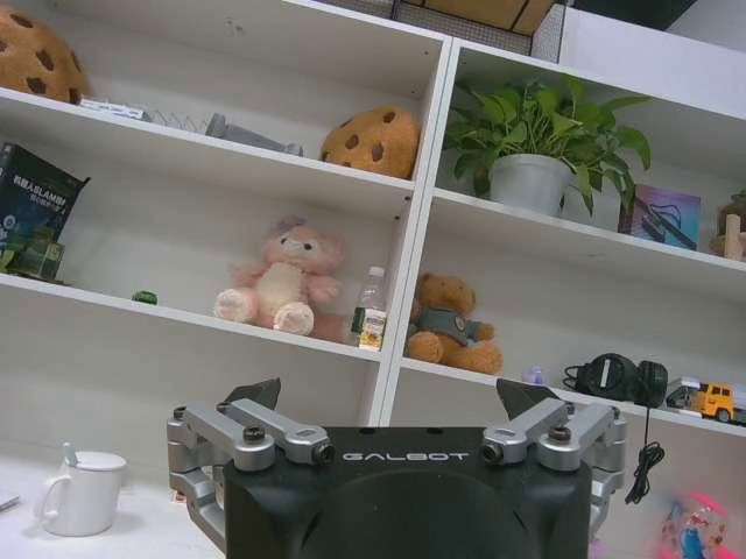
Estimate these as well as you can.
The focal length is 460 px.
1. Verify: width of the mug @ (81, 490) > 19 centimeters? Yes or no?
No.
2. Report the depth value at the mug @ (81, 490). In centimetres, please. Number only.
64.8
